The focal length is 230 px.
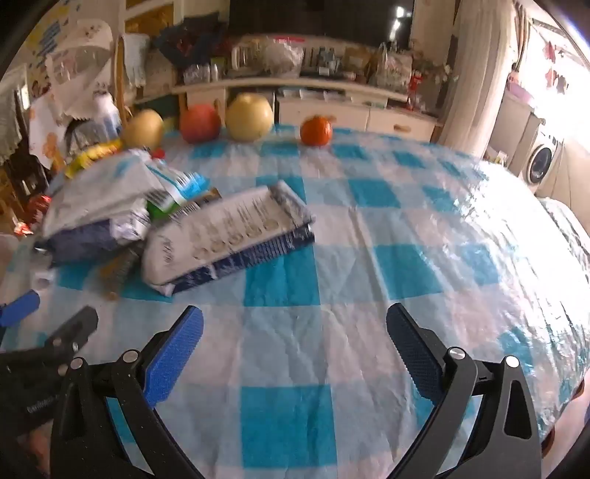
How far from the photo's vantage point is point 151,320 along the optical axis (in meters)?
0.142

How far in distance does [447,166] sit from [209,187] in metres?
0.389

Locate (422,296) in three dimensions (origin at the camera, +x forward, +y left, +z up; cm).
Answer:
(16.4, -10.4, -4.3)

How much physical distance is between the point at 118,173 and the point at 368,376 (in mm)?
291

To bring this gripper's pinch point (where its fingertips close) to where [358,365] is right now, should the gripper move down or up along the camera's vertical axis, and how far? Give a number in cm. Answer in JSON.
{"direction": "down", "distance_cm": 4.4}

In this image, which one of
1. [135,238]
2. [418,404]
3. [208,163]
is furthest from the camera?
[208,163]

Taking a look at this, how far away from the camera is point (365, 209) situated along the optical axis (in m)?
0.232

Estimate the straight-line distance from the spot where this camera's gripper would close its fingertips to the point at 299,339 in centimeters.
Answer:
3.1

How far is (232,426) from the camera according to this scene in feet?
0.332

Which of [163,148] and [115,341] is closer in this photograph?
[115,341]

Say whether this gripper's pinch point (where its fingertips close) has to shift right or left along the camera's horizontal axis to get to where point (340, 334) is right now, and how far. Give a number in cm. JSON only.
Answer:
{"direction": "right", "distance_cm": 2.9}

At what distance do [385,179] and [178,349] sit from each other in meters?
0.287

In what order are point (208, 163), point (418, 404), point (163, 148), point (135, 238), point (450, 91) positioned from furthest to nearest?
1. point (450, 91)
2. point (163, 148)
3. point (208, 163)
4. point (135, 238)
5. point (418, 404)

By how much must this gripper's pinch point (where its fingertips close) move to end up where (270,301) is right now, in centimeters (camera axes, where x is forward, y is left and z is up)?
(3.2, 2.0, -0.5)

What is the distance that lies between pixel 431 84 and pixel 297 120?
37.07 inches

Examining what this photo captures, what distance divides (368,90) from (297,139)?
108.2 centimetres

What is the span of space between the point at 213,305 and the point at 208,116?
0.311m

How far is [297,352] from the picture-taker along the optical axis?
0.137 m

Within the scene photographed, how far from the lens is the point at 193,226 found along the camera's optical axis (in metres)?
0.173

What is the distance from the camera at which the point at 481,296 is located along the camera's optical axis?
16.1cm

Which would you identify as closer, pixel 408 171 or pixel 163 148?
pixel 408 171

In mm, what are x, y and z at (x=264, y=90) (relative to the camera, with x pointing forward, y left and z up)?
(1053, 179, 861)

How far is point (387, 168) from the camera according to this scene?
295 mm

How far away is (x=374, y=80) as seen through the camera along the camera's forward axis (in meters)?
1.041

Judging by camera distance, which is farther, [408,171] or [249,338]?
[408,171]

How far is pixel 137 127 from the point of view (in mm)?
277

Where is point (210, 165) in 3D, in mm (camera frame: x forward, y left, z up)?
(285, 119, 108)
